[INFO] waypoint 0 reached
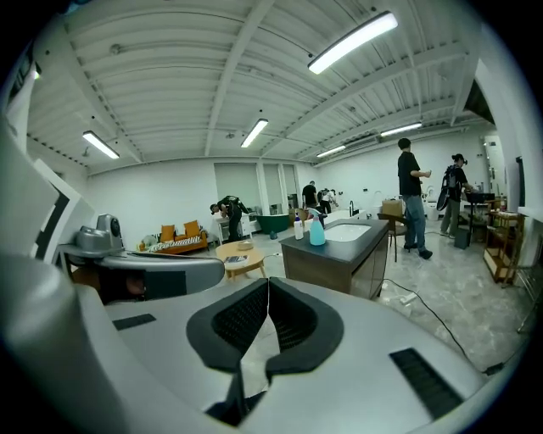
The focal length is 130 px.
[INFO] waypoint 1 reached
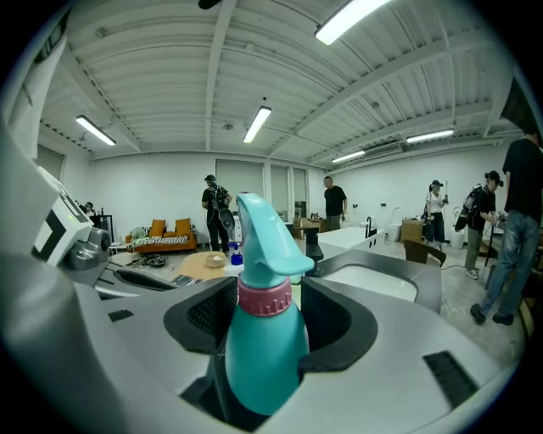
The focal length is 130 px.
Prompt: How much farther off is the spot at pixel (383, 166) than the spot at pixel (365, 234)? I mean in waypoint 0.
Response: 2.60 m

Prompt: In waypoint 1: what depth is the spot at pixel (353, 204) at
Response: 4.18 m

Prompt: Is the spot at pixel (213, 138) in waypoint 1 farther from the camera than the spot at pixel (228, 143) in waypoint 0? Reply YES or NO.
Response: NO

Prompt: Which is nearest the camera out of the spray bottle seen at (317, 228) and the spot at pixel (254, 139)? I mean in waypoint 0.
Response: the spray bottle seen at (317, 228)

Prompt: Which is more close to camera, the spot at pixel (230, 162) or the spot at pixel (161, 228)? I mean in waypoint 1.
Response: the spot at pixel (161, 228)

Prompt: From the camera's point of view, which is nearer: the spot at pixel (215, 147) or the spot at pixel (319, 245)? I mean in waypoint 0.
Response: the spot at pixel (319, 245)

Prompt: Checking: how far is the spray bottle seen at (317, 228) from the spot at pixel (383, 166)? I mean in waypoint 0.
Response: 4.66 m

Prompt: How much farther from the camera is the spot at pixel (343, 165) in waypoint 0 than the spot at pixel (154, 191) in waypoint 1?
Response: 1.83 m

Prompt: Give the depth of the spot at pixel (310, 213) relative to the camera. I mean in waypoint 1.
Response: 4.69 m

